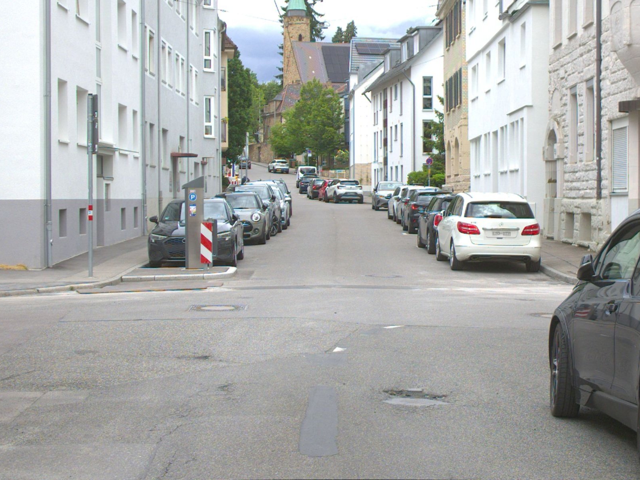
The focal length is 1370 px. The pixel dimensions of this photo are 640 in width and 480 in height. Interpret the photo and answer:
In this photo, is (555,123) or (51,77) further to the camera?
(555,123)

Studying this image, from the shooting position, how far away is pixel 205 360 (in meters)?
13.5

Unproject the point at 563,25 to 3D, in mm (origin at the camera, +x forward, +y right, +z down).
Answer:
(36525, 6513, -5697)

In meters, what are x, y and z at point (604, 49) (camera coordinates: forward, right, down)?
(30.86, 6.43, -4.29)

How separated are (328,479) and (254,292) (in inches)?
538

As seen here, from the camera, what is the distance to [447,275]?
26.1 m

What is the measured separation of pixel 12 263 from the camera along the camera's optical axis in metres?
26.4

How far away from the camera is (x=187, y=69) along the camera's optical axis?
48750mm

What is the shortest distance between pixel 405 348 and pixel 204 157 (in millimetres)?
41040

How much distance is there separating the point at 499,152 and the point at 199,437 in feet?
144

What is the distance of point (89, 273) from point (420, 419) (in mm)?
16728

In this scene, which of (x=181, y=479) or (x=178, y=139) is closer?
(x=181, y=479)

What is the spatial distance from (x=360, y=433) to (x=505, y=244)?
1795 centimetres

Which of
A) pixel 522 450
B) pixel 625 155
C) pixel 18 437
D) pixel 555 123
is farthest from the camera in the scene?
pixel 555 123

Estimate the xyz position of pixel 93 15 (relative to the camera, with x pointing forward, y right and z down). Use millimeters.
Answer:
(31336, -5159, -5096)

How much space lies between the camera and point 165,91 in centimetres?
4333

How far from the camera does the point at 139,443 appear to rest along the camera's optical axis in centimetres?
893

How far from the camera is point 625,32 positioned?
1035 inches

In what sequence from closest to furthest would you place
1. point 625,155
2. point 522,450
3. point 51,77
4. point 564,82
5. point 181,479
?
point 181,479, point 522,450, point 51,77, point 625,155, point 564,82

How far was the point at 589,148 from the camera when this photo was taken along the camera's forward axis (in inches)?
1333

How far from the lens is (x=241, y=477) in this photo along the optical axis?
25.4 ft

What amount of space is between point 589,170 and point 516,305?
13.6 m

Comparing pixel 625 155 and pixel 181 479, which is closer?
pixel 181 479
